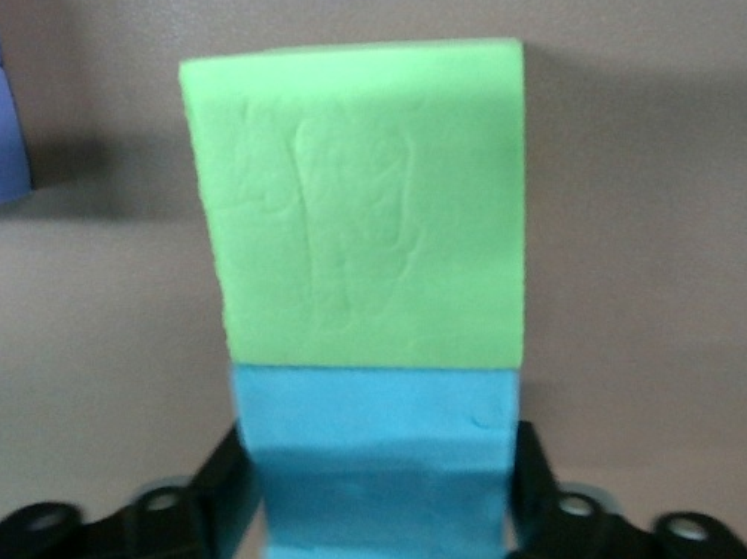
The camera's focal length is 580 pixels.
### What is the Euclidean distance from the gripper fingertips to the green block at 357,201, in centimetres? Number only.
9.5

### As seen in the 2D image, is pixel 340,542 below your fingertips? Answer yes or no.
Yes

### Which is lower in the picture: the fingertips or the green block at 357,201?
The fingertips

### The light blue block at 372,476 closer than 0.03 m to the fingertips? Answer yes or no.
No

